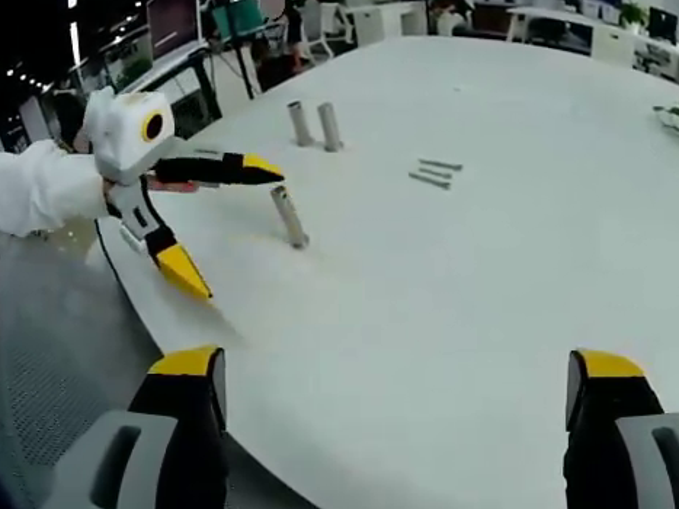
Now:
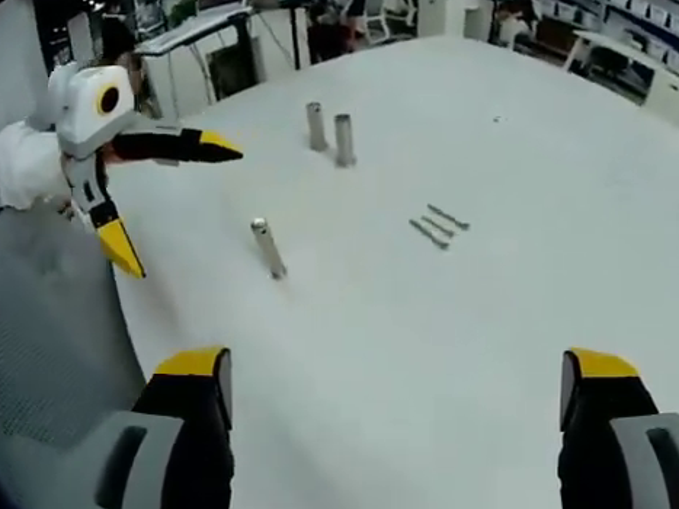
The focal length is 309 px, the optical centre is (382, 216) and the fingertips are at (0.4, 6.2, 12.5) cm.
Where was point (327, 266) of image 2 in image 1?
[345, 227]
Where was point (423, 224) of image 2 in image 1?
[421, 174]
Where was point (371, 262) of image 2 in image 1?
[384, 213]
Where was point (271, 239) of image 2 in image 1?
[291, 207]
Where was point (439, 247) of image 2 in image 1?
[441, 188]
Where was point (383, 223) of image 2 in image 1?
[384, 182]
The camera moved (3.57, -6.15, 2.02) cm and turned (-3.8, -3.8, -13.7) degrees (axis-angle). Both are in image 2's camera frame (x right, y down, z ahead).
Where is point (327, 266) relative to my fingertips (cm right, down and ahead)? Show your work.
Same point in image 1: (345, 227)
Lens distortion: small
With the camera's turn undone = (345, 227) rotated by (3.8, 3.8, 13.7) degrees = (366, 200)
Disparity in y = 200 − 266 = -66 px
Pixels from centre = 200 − 216 = -16 px
Depth = (focal length × move down − pixels from centre × move ahead) ÷ disparity = (309 × (-6.15) − (-16) × 2.02) ÷ (-66) = (-1900.35 − (-32.32)) ÷ (-66) = -1868.03 ÷ (-66) = 28.3 cm
Right of the camera = (x − centre x) × depth ÷ focal length = (327 − 382) × 28.3 ÷ 309 = -5.0 cm
Down from the camera = (y − centre y) × depth ÷ focal length = (266 − 216) × 28.3 ÷ 309 = 4.6 cm
Offset = (right, down, depth) − fingertips = (-5.0, 4.6, 28.3) − (0.4, 6.2, 12.5) = (-5.4, -1.6, 15.8) cm
Between the fingers? no
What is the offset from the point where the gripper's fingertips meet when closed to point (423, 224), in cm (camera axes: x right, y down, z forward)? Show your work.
Same point in image 1: (421, 174)
Lens distortion: small
With the camera's turn undone = (421, 174) rotated by (3.8, 3.8, 13.7) degrees = (454, 166)
Disparity in y = 166 − 224 = -58 px
Pixels from centre = 166 − 216 = -50 px
Depth = (focal length × move down − pixels from centre × move ahead) ÷ disparity = (309 × (-6.15) − (-50) × 2.02) ÷ (-58) = (-1900.35 − (-101)) ÷ (-58) = -1799.35 ÷ (-58) = 31.0 cm
Right of the camera = (x − centre x) × depth ÷ focal length = (423 − 382) × 31.0 ÷ 309 = 4.1 cm
Down from the camera = (y − centre y) × depth ÷ focal length = (224 − 216) × 31.0 ÷ 309 = 0.8 cm
Offset = (right, down, depth) − fingertips = (4.1, 0.8, 31.0) − (0.4, 6.2, 12.5) = (3.7, -5.4, 18.5) cm
Between the fingers? no
